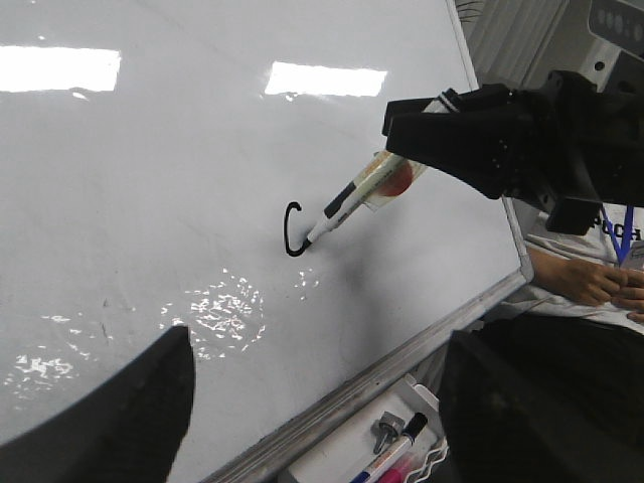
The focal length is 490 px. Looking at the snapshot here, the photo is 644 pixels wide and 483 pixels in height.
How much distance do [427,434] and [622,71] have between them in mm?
410

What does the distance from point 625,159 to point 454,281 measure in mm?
228

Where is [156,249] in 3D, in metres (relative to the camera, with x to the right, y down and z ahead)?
(-0.082, 0.014, 0.247)

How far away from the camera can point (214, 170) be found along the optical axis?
282 millimetres

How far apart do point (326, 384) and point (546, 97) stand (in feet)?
0.70

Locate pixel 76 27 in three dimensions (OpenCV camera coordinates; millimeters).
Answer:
(-118, -93, 241)

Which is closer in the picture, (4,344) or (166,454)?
(166,454)

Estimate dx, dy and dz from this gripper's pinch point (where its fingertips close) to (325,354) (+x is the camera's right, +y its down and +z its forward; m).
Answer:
(0.002, 0.052, 0.201)

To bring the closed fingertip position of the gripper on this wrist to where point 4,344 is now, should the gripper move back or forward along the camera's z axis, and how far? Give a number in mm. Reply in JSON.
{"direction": "forward", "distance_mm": 77}

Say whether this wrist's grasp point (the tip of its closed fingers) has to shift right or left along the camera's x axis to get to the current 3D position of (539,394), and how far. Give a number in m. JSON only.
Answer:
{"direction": "right", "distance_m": 0.037}

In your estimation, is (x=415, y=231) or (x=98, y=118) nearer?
(x=98, y=118)

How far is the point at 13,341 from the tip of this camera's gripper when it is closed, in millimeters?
145

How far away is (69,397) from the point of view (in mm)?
207

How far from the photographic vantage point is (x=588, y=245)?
99.6 centimetres

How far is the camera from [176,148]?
267 millimetres

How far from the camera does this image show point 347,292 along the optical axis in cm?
34.4

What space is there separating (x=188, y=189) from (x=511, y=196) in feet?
0.59

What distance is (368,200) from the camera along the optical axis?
1.042 ft

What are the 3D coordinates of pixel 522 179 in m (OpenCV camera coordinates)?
(0.112, -0.023, 0.279)

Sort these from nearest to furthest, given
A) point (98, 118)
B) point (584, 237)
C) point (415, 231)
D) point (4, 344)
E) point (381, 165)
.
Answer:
1. point (4, 344)
2. point (98, 118)
3. point (381, 165)
4. point (415, 231)
5. point (584, 237)

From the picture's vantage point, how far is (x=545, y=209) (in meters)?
0.26

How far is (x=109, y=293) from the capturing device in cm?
22.6

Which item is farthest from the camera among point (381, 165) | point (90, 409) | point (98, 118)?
point (381, 165)

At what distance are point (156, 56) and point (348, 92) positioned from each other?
0.17 metres

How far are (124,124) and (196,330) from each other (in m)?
0.11

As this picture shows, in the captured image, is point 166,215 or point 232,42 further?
point 232,42

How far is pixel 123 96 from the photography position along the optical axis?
0.25m
